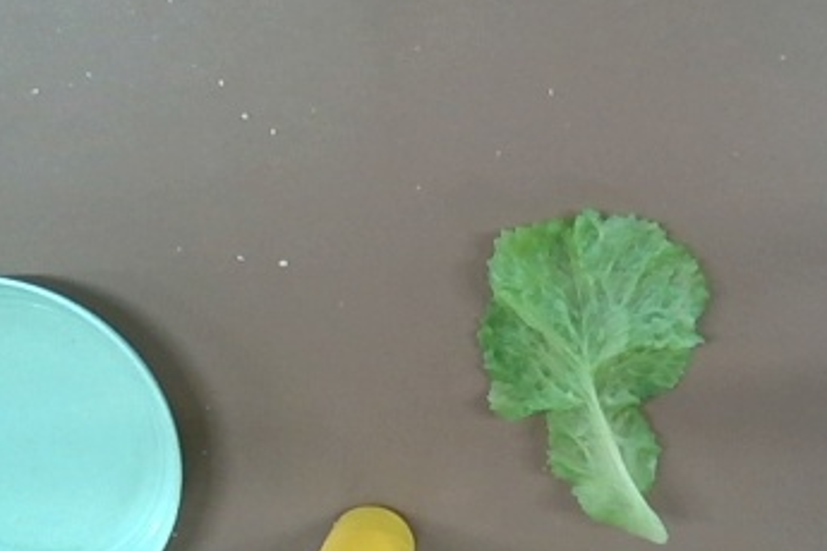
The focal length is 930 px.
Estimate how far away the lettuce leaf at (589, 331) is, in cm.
48.2
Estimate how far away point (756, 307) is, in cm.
47.5
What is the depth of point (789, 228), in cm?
46.4
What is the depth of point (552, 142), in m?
0.461
